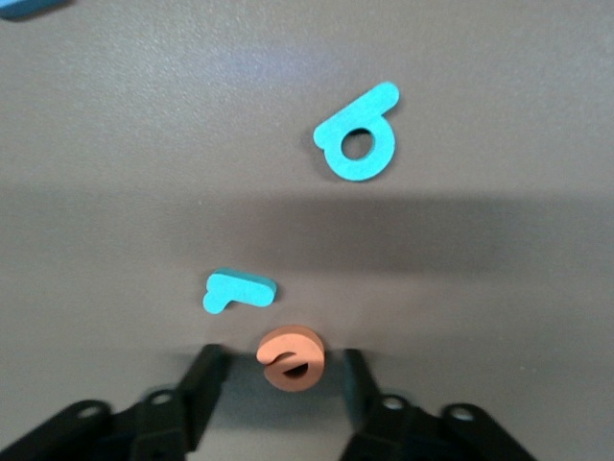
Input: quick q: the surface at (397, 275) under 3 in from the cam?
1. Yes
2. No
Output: 2
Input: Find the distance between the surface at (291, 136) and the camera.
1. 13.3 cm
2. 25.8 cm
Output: 1
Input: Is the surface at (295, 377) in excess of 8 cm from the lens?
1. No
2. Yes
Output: 2
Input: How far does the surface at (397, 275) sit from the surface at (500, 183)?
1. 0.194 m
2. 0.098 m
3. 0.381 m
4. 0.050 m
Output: 4
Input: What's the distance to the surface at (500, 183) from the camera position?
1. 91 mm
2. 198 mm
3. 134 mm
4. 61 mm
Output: 3
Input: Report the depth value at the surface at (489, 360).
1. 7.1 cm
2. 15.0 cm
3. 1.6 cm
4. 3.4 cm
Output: 2
